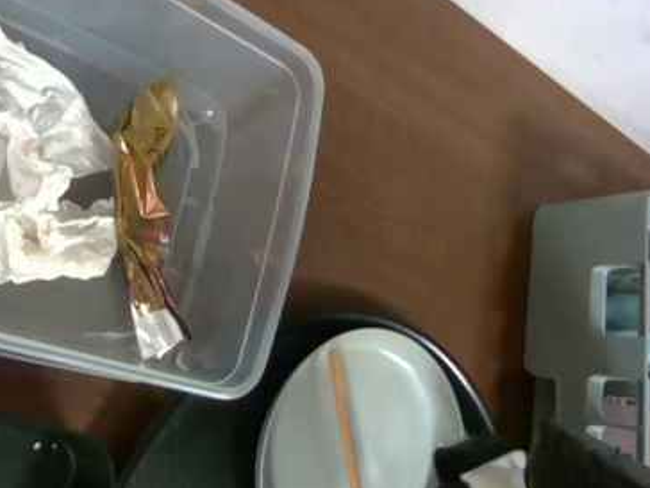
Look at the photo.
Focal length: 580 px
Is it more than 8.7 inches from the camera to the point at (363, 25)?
Yes
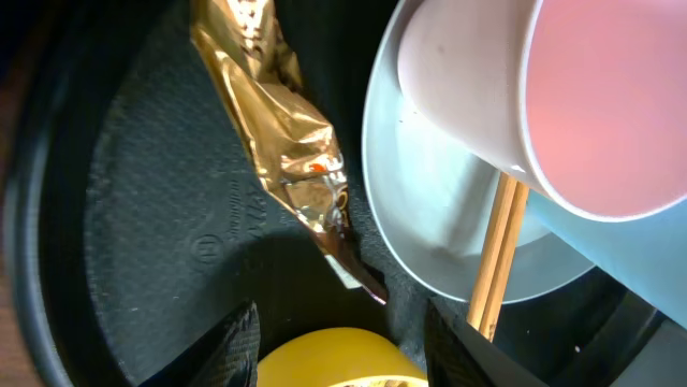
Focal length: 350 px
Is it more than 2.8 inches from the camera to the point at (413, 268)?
Yes
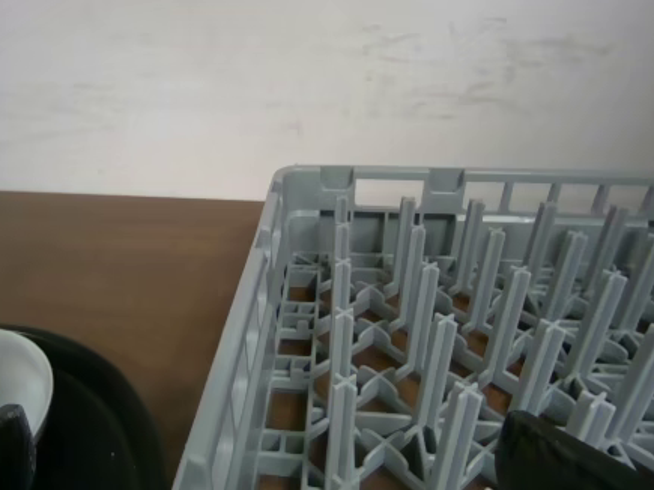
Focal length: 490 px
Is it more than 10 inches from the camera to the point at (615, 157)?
Yes
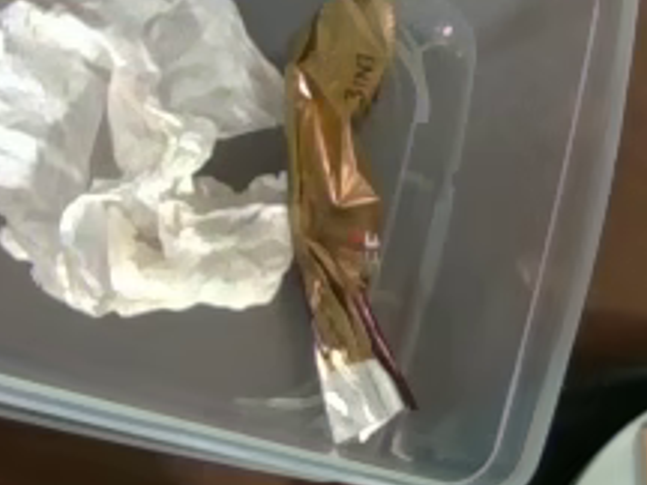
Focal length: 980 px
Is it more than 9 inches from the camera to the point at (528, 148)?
Yes
